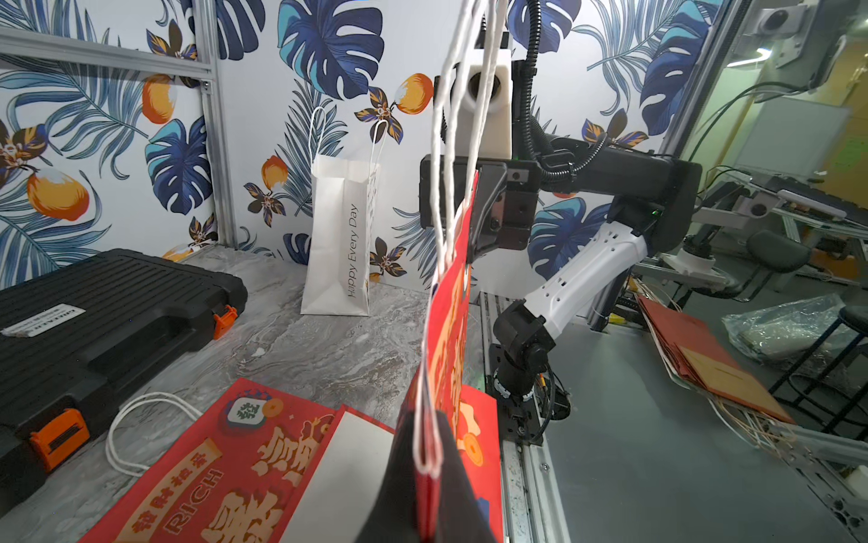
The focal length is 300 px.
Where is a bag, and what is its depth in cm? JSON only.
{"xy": [336, 208], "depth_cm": 57.6}
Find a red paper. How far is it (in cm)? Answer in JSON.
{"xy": [215, 492], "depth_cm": 33.6}
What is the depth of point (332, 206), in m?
0.571
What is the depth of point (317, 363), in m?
0.522
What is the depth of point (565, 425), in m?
0.501
